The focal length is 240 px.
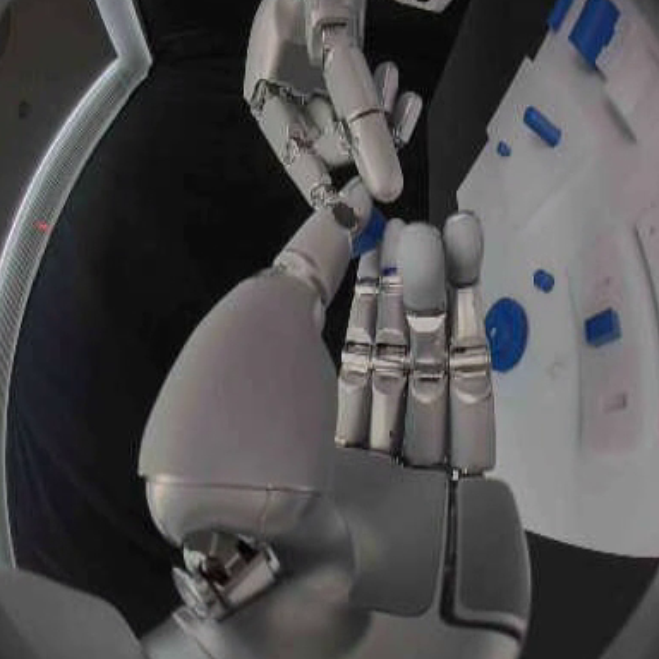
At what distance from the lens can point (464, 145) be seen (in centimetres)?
34.1

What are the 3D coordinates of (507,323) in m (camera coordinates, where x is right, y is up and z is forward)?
(0.176, 0.002, 0.191)

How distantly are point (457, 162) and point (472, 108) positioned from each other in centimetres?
9.2

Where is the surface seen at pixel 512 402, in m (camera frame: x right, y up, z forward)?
(0.177, -0.059, 0.181)

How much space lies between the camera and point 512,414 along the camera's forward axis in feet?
0.584

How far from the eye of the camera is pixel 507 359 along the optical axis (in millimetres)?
187

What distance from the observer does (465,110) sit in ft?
1.084

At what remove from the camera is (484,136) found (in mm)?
270

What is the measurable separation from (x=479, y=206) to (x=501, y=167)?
6.4 centimetres

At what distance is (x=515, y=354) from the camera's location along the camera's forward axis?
0.180 metres

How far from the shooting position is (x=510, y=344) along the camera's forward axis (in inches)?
7.22

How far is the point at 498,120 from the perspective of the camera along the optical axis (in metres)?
0.213

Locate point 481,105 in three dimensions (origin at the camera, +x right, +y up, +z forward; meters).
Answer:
(0.269, 0.306, 0.275)

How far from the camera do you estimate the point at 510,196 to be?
0.209 meters
